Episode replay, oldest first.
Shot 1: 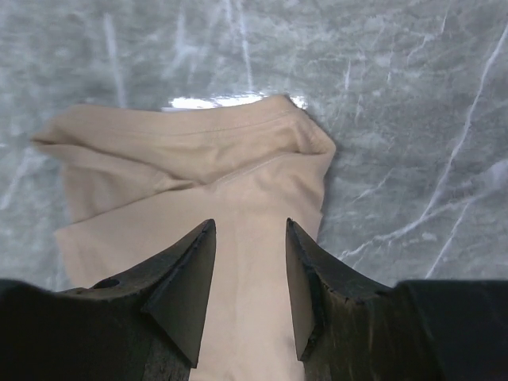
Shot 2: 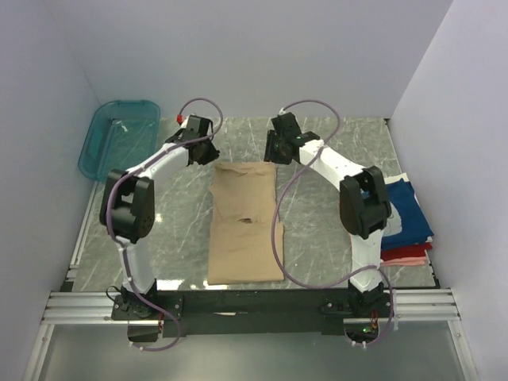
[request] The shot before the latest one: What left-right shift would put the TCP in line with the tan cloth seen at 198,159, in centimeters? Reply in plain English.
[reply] Measured sideways from the fingers, the position of the tan cloth seen at 198,159 is 4.3 cm to the left.
